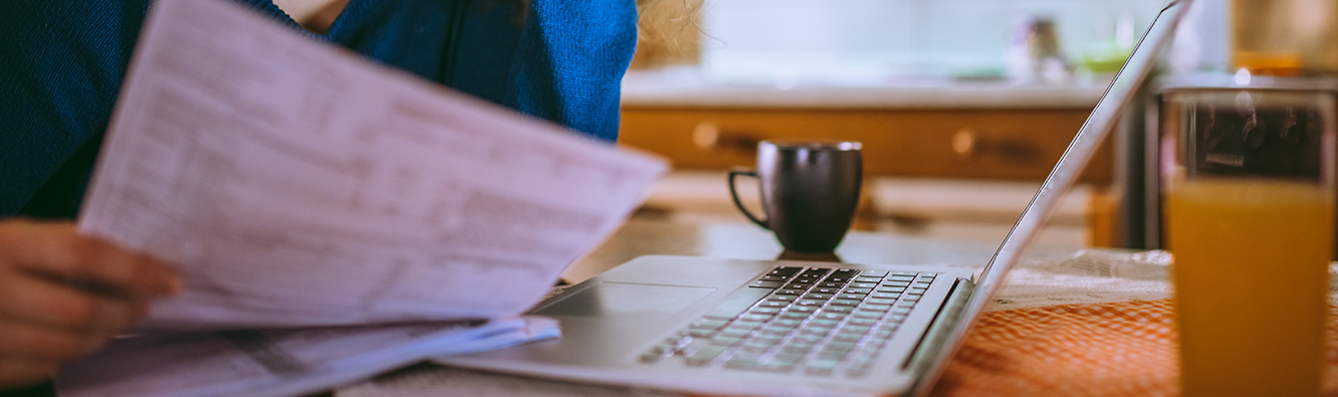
**Given the dark gray mug at (806, 191) and pixel (394, 239), return the one closer to the camera.**
pixel (394, 239)

**Camera-to-wooden cabinet at (877, 134) range? I need it in centimetres. Roughly is fine. Say it as you would aloud.**
one hundred ninety-five centimetres

**The laptop trackpad at (627, 300) is how far from the camera? I need it in centimetres. Roughly is fine. Say it as you would aloud.**
seventy-one centimetres

**Find the distance between the laptop hinge at (939, 325) and the camera. I need it in centimetres. Roughly is fine. Say it as you would aloud.**
sixty-two centimetres

